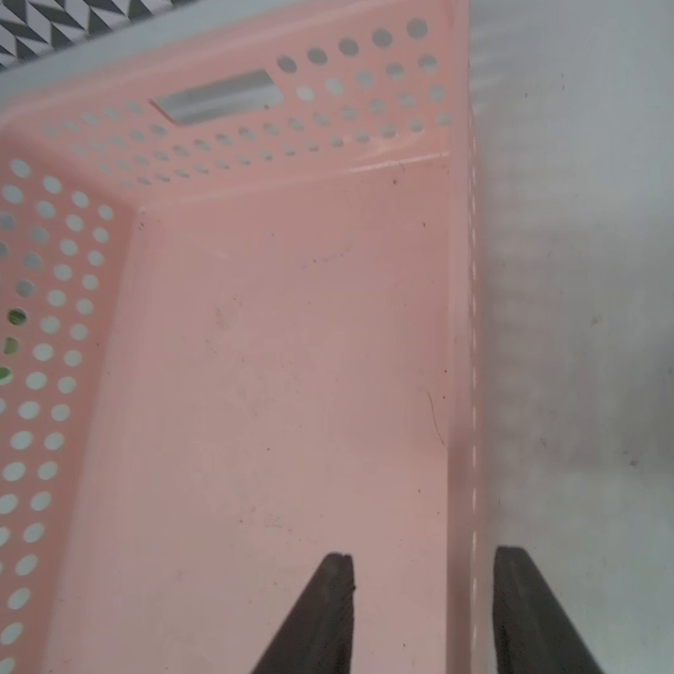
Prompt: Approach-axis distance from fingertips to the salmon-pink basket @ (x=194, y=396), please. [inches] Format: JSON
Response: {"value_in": 5.0}

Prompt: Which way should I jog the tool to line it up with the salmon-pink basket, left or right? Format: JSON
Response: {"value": "left"}

